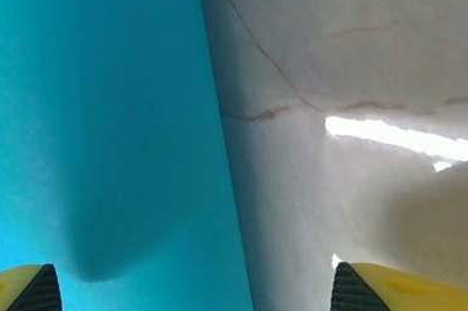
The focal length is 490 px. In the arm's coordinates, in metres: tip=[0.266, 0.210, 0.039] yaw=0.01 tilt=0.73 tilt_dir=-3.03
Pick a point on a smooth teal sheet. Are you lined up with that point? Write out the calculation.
Smooth teal sheet: pixel (3, 33)
Where the gripper would land, going straight down: (280, 208)
Offset right in the picture ≈ -0.034 m
Offset up in the picture ≈ 0.046 m
Picture right, in the arm's axes = (cos(yaw), sin(yaw)) = (cos(0.01), sin(0.01)) = (1.000, 0.010)
Picture up, in the arm's axes = (-sin(yaw), cos(yaw)) = (-0.010, 1.000)
Move = offset right × picture right + offset up × picture up = -0.034 × (1.000, 0.010) + 0.046 × (-0.010, 1.000) = (-0.034, 0.046) m
Target = tip + move = (0.266, 0.210) + (-0.034, 0.046) = (0.232, 0.256) m
Length of the move = √((-0.034)² + 0.046²) = 0.057 m
Lined up (within 0.02 m)? 0.057 ≥ 0.02, so no
